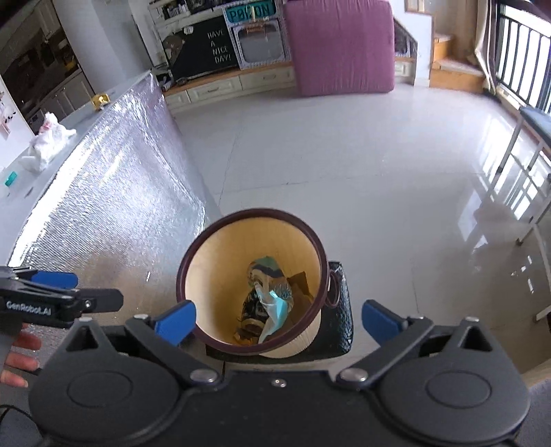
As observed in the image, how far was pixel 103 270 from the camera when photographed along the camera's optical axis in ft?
1.12

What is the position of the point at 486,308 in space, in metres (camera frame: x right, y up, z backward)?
(0.762, -0.258, -0.699)

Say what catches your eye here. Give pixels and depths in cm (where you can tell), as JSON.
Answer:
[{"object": "purple cushion", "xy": [341, 45], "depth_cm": 130.2}, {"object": "white plastic bag", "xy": [48, 141]}, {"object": "wrapper", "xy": [276, 309], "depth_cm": 37.3}, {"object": "foil-covered counter", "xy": [121, 172], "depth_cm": 39.0}, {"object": "bin", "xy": [251, 211], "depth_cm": 45.2}]

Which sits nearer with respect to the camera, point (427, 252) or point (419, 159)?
point (427, 252)

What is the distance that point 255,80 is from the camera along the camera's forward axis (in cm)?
175.3

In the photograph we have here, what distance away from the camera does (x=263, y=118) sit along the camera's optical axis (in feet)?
5.24

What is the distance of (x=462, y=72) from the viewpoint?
1393mm

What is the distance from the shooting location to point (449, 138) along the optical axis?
1.22m

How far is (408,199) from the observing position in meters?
1.03

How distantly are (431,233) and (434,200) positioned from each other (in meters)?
0.19

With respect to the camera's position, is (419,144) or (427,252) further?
(419,144)

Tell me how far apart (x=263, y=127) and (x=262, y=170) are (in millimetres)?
431

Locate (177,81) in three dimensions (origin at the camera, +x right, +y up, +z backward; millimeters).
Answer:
(-899, 1367, -1781)

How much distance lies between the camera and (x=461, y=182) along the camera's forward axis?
1.03 m

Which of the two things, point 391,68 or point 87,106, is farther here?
point 391,68

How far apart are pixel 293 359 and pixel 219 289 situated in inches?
9.87

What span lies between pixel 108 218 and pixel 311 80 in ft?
5.50

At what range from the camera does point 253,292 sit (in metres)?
0.60
